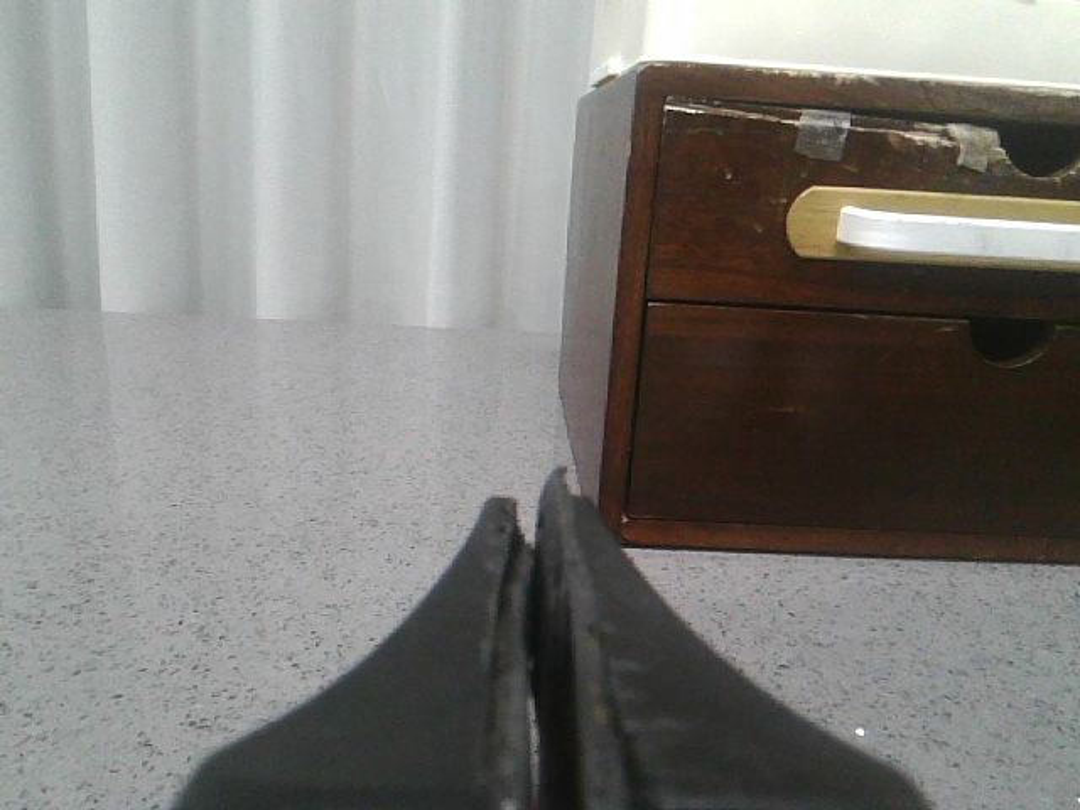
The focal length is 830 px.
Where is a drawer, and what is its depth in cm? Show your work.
Position in the image: (782, 417)
Edge pixels: (852, 529), (863, 313)
Size in pixels = √((863 - 852)² + (529 - 313)²) = 216 px
Physical size ≈ 10.1 cm
Depth = focal length × physical size / size in pixels = 830 × 10.1 / 216 = 38.8 cm
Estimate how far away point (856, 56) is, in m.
0.335
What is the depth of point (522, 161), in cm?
76.0
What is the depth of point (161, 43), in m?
0.713
